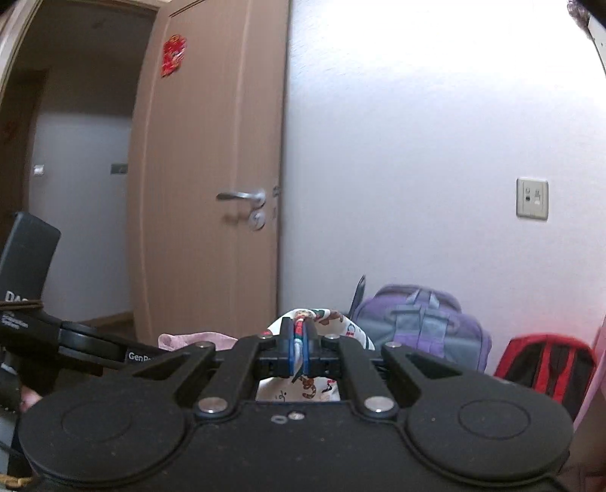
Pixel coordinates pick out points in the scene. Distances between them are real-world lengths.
What's the as-the-crow-flies distance from pixel x=191, y=243 to pixel x=314, y=293?

In the real scene, pixel x=191, y=243 and pixel x=314, y=293 are separated by 47 cm, point to point.

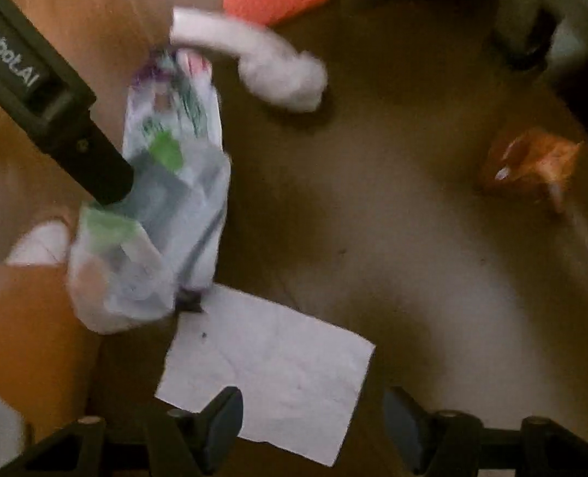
What's the as-the-crow-flies distance from pixel x=540, y=1 to pixel x=184, y=393?

In the real scene, pixel x=540, y=1 and pixel x=184, y=393 are separated by 33 cm, point to point.

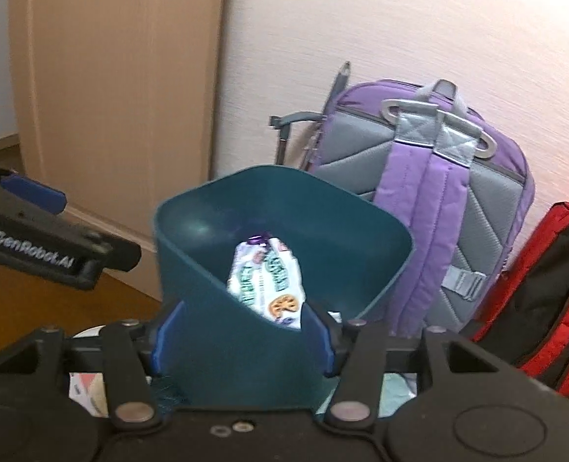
What's the as-the-crow-flies distance from pixel x=96, y=107 to pixel x=275, y=240?

In the real scene, pixel x=96, y=107 and pixel x=275, y=240 are separated by 67 cm, point to point.

